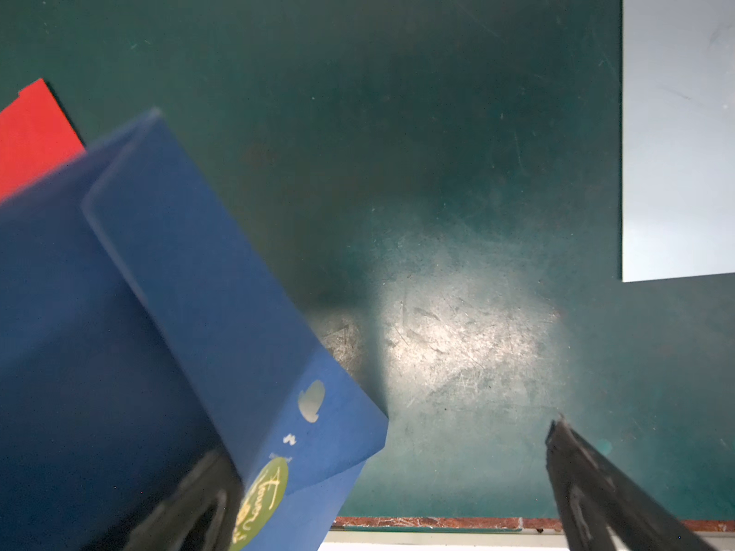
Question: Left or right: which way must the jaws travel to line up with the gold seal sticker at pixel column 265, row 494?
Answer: left

